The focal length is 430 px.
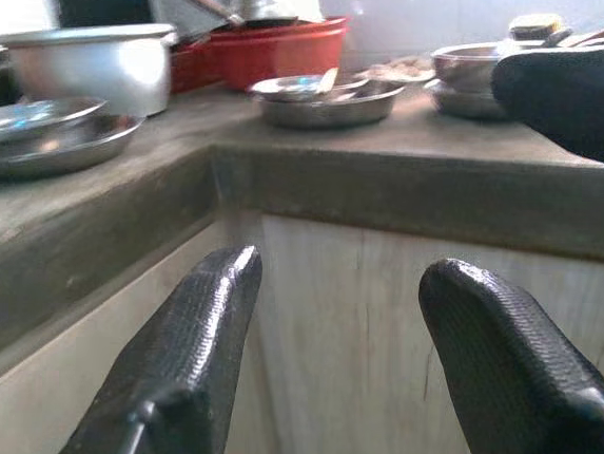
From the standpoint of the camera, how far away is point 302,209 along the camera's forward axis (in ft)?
1.560

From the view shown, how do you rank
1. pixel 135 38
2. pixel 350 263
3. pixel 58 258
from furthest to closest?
pixel 135 38
pixel 350 263
pixel 58 258

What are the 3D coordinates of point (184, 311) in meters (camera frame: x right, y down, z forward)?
(-0.019, 0.014, 0.069)

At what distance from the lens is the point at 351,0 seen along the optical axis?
2.950 feet

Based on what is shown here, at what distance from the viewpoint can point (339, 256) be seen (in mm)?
506

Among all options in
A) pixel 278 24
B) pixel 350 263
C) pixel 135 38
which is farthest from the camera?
pixel 278 24

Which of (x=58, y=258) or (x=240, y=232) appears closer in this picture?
(x=58, y=258)

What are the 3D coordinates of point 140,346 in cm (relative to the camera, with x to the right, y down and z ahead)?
(-2.4, 1.8, 6.4)

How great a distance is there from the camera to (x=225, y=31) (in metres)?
0.769

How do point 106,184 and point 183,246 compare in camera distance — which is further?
point 183,246

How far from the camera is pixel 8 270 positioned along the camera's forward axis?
1.037ft

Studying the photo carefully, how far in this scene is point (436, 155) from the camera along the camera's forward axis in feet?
1.247

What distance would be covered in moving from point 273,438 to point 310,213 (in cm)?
48.2

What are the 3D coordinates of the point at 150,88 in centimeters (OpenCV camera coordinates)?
(-22.7, -20.7, 64.4)

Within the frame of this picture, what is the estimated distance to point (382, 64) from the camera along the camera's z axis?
910 millimetres

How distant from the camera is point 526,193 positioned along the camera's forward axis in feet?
1.172

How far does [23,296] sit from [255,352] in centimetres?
37.5

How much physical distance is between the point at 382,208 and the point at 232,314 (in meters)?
0.364

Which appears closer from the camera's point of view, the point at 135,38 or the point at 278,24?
the point at 135,38

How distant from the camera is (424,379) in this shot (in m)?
0.541

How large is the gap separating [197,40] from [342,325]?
1.954ft

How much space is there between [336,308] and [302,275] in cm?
6.2

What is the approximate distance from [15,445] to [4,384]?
55 millimetres
